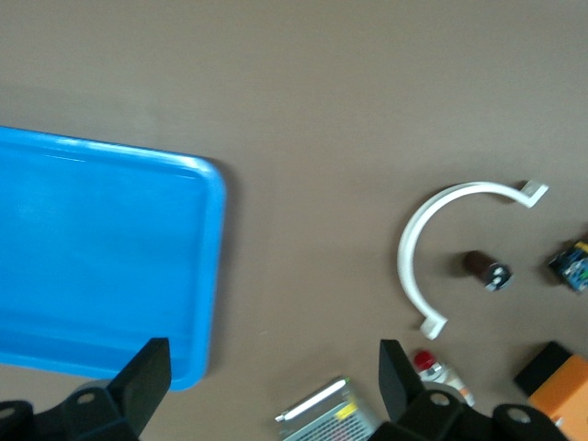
- After rotating the image 180 degrees, does the metal power supply appear to the left of the capacitor?
A: no
B: yes
- A
- Sweeping a ruler's edge bottom-to-top across the picture, which object does it meet first, the capacitor or the metal power supply?
A: the capacitor
B: the metal power supply
- B
- In a 180-degree rotated copy of this photo, is the gripper to the left of the metal power supply?
A: no
B: yes
- A
- Seen from the camera, to align the gripper with the capacitor, should I move the gripper left or right?
A: left
B: right
- B
